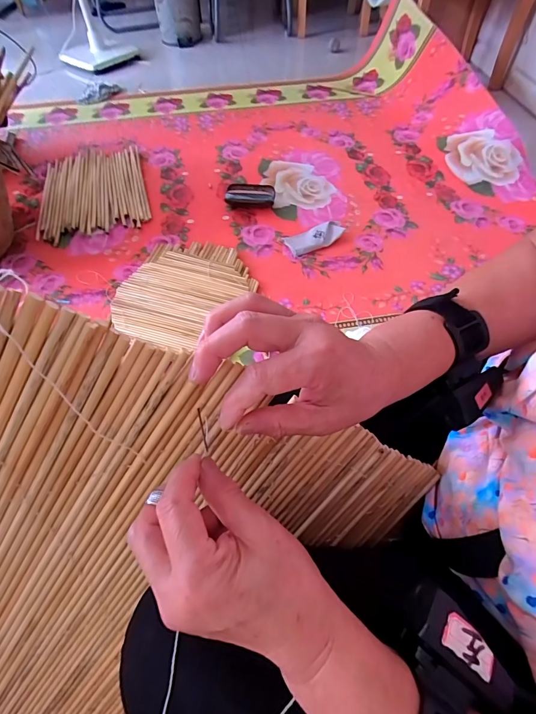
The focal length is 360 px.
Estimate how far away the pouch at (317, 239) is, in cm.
108.0
